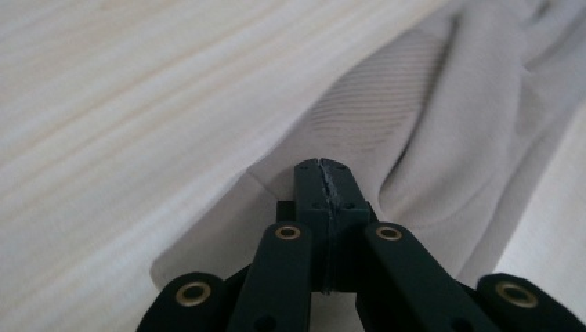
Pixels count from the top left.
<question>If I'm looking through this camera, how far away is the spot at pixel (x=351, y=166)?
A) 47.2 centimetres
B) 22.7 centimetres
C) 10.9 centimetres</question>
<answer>C</answer>
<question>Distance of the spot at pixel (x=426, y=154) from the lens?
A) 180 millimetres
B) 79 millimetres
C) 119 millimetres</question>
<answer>C</answer>
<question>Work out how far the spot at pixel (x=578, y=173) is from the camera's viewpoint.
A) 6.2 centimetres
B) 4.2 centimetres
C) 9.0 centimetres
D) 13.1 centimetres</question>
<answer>D</answer>
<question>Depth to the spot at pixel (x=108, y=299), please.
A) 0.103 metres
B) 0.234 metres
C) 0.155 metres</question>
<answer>A</answer>
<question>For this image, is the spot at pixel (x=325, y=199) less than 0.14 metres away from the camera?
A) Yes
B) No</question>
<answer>A</answer>
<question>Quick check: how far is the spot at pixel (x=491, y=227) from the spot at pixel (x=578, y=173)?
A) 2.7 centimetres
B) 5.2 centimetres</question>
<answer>B</answer>
